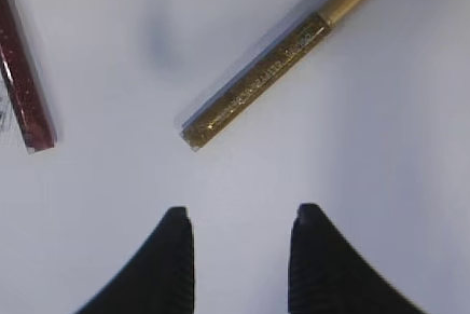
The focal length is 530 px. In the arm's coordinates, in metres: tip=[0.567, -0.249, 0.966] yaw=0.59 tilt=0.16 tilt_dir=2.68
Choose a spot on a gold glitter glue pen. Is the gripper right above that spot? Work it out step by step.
Gold glitter glue pen: pixel (279, 58)
Where the gripper would land: (258, 71)
Error right in the picture ≈ 0.011 m
Error up in the picture ≈ 0.007 m
Picture right, in the arm's axes = (cos(yaw), sin(yaw)) = (cos(0.59), sin(0.59)) = (0.831, 0.556)
Picture up, in the arm's axes = (-sin(yaw), cos(yaw)) = (-0.556, 0.831)
Move = error right × picture right + error up × picture up = 0.011 × (0.831, 0.556) + 0.007 × (-0.556, 0.831) = (0.005, 0.012) m
Goal = tip + move = (0.567, -0.249) + (0.005, 0.012) = (0.572, -0.237) m
Length of the move = √(0.005² + 0.012²) = 0.013 m
Lined up (within 0.02 m)? 0.013 < 0.02, so yes
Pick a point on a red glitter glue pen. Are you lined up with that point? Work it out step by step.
Red glitter glue pen: pixel (3, 26)
Where the gripper would land: (258, 71)
Error right in the picture ≈ -0.136 m
Error up in the picture ≈ 0.021 m
Picture right, in the arm's axes = (cos(yaw), sin(yaw)) = (cos(0.59), sin(0.59)) = (0.831, 0.556)
Picture up, in the arm's axes = (-sin(yaw), cos(yaw)) = (-0.556, 0.831)
Move = error right × picture right + error up × picture up = -0.136 × (0.831, 0.556) + 0.021 × (-0.556, 0.831) = (-0.125, -0.058) m
Goal = tip + move = (0.567, -0.249) + (-0.125, -0.058) = (0.442, -0.307) m
Length of the move = √((-0.125)² + (-0.058)²) = 0.138 m
Lined up (within 0.02 m)? 0.138 ≥ 0.02, so no
